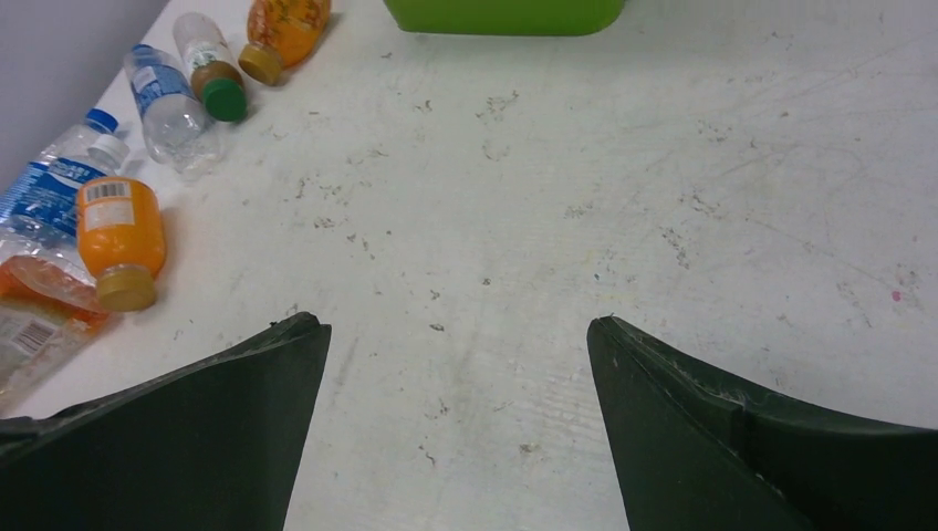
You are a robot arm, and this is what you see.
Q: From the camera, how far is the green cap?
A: 18.6 in
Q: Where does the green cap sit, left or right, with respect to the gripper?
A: Left
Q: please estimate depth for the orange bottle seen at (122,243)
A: 15.7 in
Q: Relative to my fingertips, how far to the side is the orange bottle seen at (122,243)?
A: Left 11.3 in
